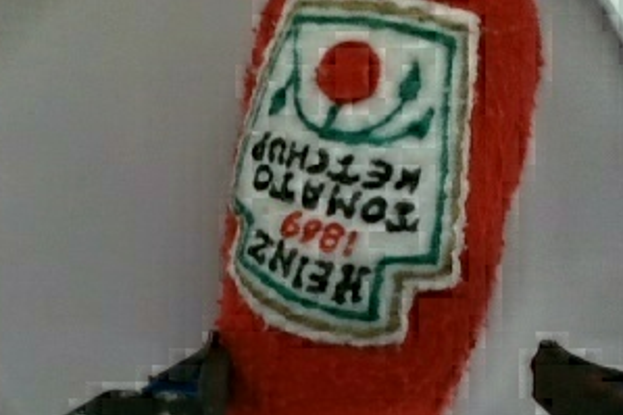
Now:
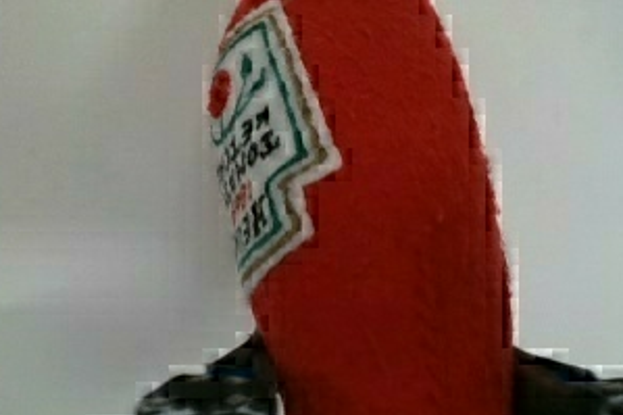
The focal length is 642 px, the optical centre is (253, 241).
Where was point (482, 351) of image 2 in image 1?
moved
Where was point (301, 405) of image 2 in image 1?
moved
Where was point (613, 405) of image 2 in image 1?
on the gripper
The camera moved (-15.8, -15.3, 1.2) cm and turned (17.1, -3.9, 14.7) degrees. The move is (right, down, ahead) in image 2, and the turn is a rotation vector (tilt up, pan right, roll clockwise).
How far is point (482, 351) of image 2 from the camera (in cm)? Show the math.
Match in image 1: it moved, so can't triangulate
Estimated depth ≈ 12.7 cm
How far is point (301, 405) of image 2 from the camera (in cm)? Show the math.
Match in image 1: it moved, so can't triangulate
Estimated depth ≈ 13.7 cm
